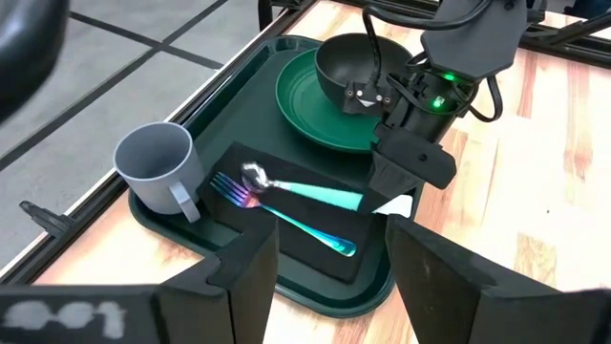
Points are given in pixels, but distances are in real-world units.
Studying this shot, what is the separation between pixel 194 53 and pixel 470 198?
2.172 m

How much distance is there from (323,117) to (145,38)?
2300mm

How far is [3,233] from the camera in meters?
1.341

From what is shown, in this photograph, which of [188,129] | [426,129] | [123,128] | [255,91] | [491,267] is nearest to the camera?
[491,267]

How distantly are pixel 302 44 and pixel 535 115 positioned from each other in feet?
1.463

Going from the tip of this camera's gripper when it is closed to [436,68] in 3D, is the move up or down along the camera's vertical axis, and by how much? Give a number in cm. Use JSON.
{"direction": "up", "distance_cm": 10.4}

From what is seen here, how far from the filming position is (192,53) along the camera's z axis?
6.982ft

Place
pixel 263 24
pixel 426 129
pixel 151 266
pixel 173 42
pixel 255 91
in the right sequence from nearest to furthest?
pixel 426 129
pixel 151 266
pixel 255 91
pixel 263 24
pixel 173 42

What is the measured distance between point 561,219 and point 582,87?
0.336m

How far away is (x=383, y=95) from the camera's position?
304mm

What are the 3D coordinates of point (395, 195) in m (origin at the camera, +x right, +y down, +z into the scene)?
(0.092, 0.021, 0.324)

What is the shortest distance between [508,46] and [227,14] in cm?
265.4

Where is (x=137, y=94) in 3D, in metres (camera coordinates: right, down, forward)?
(-1.041, -0.497, 1.878)

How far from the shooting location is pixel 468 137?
1.640 ft

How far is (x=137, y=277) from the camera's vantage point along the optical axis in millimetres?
355

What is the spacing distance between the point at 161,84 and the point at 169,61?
245 mm

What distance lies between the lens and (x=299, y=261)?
0.371 metres

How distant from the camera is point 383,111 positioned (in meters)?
0.306

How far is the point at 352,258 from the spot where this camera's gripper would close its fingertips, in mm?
274

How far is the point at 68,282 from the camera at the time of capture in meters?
0.346

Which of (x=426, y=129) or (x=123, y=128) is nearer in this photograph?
(x=426, y=129)

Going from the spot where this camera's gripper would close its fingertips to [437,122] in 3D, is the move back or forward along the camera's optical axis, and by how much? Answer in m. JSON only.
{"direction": "forward", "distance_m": 0.179}

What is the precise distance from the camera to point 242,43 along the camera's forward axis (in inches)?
87.25

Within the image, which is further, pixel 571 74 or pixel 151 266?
pixel 571 74

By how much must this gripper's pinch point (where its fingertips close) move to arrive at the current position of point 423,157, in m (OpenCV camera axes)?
(0.086, -0.034, 0.148)

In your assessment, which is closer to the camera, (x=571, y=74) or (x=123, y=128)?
(x=571, y=74)

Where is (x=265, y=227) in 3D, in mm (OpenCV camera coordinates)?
(-13, 16, 92)
